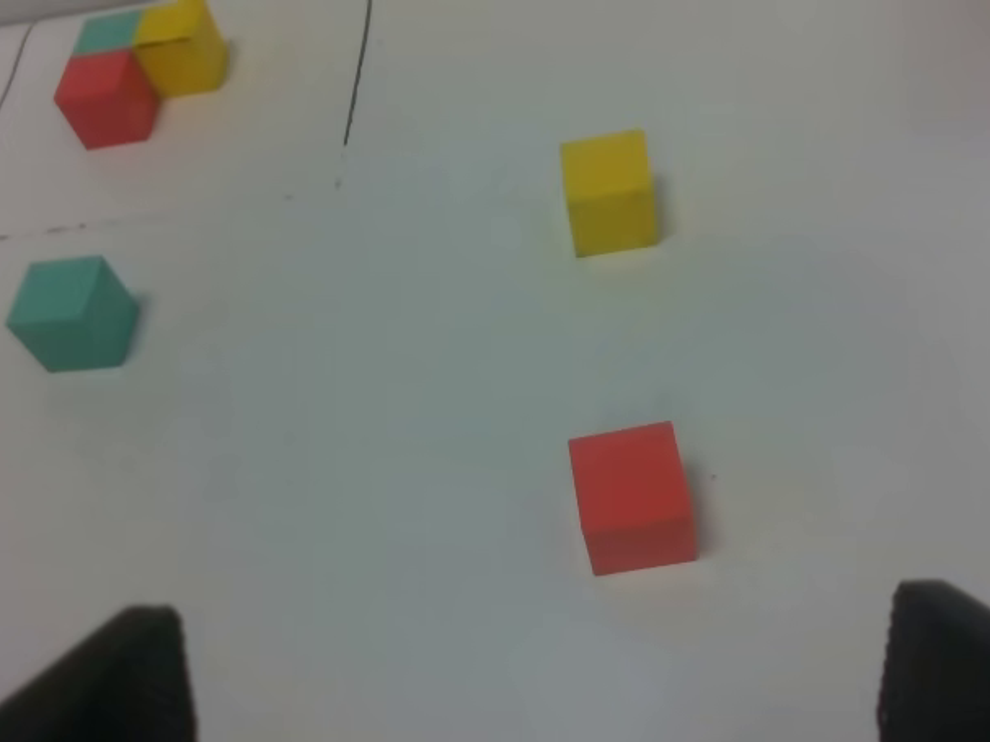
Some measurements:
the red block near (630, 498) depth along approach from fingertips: 22 cm.
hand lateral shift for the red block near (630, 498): Right 5 cm.
